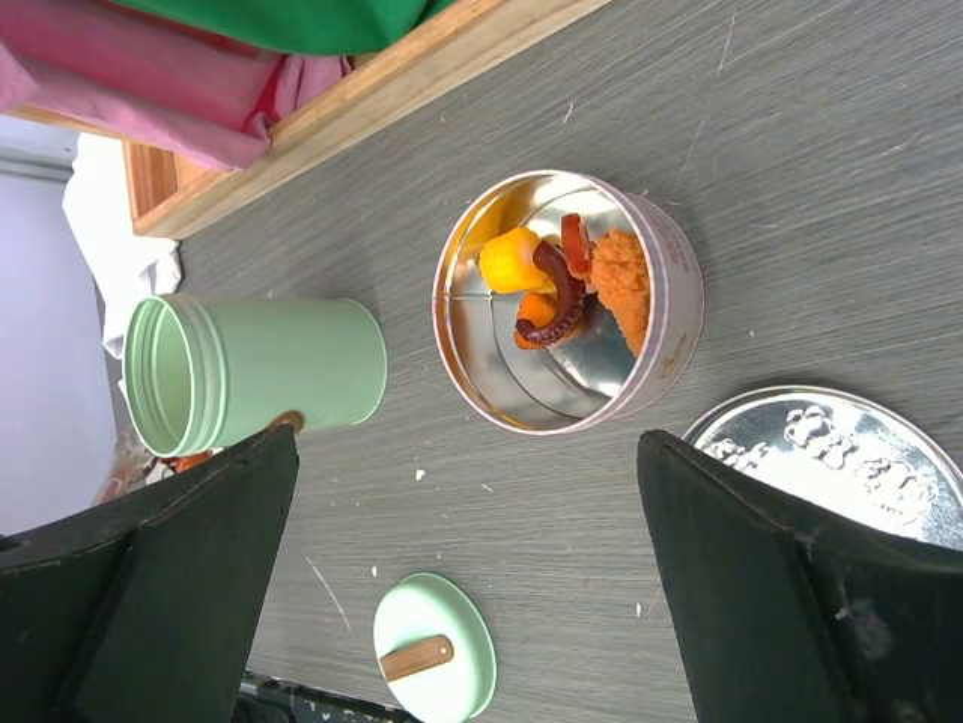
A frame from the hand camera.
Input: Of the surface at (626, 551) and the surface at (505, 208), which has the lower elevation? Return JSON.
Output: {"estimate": "surface at (626, 551)"}
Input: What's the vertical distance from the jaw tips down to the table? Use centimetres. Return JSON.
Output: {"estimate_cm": 20.7}
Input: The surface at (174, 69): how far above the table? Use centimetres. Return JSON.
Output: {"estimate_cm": 12.6}
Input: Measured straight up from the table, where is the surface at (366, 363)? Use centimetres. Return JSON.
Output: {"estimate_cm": 2.0}
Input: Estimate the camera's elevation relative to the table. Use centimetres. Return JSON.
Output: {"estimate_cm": 32.1}
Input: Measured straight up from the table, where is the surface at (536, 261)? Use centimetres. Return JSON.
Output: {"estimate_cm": 3.0}
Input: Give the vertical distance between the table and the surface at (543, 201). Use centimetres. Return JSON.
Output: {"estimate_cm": 3.7}
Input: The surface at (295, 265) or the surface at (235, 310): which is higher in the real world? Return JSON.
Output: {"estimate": "surface at (235, 310)"}
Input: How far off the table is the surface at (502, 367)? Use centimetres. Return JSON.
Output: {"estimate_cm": 1.8}
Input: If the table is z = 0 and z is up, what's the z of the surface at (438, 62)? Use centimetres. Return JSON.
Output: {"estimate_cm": 3.3}
